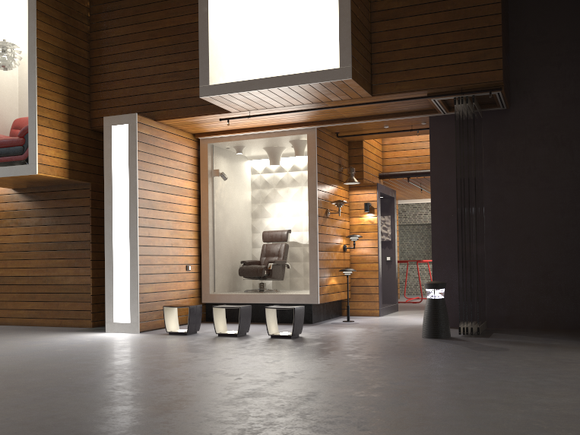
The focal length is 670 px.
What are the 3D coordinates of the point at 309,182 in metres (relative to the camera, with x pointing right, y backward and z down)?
(0.30, -10.33, -0.54)

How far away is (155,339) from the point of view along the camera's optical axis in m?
8.46

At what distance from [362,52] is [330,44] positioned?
4.96 feet

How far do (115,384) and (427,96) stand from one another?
535cm

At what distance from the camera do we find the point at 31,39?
9.38 m

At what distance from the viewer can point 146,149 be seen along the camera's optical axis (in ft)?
31.7

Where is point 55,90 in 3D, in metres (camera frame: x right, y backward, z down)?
(-3.37, -9.66, -1.82)

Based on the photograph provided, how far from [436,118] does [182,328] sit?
481 centimetres

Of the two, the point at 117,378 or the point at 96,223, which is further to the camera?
the point at 96,223

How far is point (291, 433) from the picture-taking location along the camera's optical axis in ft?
12.0

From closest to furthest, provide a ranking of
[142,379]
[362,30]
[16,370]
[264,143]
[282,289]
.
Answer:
1. [142,379]
2. [16,370]
3. [362,30]
4. [264,143]
5. [282,289]

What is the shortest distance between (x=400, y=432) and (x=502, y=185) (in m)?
6.43

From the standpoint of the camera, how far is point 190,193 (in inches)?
424

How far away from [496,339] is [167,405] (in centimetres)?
485

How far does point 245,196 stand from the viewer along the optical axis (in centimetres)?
1230

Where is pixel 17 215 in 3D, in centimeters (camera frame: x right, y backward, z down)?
(-442, -1081, -3)

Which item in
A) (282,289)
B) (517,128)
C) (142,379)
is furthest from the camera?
(282,289)

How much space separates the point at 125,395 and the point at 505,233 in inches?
248

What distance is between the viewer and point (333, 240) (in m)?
11.0

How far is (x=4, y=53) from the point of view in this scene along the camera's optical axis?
382 inches

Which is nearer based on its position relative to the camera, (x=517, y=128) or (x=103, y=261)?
(x=517, y=128)

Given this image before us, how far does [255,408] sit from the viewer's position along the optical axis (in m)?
4.33

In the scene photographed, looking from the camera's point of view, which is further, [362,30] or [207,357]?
[362,30]
